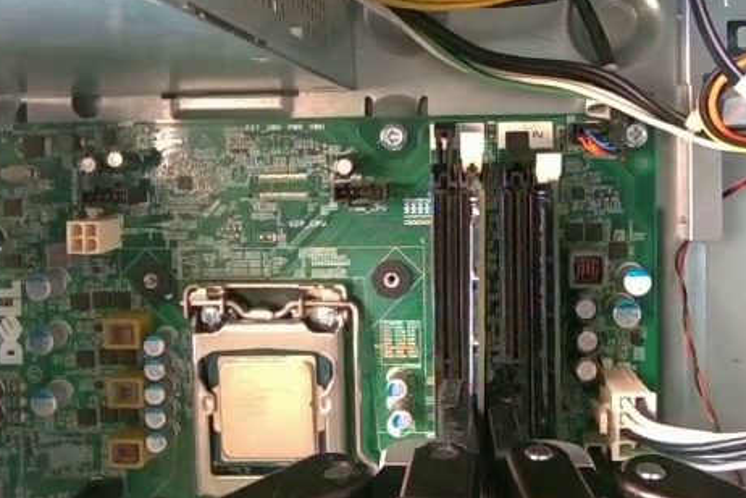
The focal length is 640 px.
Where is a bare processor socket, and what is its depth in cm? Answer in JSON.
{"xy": [268, 401], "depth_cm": 19.2}
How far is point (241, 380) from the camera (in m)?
0.192
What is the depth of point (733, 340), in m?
0.206
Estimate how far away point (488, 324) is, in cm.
18.4
